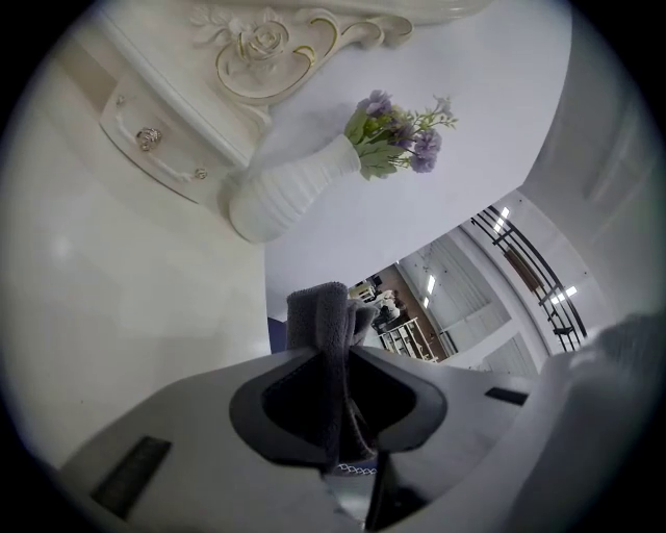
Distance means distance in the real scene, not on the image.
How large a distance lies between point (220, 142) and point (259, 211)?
101 mm

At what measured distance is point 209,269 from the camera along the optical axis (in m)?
0.142

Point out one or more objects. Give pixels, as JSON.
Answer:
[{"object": "grey cloth", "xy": [318, 312]}]

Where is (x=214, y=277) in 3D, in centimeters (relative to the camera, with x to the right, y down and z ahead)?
(-12.7, 1.1, 14.5)

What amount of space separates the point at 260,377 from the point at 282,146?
334 millimetres

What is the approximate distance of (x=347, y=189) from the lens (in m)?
0.355

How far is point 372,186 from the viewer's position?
363 millimetres

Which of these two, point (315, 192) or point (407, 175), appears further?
point (407, 175)

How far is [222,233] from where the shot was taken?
18.1 cm

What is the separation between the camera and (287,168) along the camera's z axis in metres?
0.184

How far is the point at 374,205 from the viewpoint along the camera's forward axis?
41.4 cm

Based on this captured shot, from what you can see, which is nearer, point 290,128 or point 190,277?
point 190,277

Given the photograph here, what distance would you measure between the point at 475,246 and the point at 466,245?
0.486 ft

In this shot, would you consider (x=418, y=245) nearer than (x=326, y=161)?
No

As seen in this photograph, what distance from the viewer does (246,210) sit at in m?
0.193

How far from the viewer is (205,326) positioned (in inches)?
4.39

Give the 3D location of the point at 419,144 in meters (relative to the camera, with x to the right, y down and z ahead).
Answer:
(0.109, -0.156, 0.154)
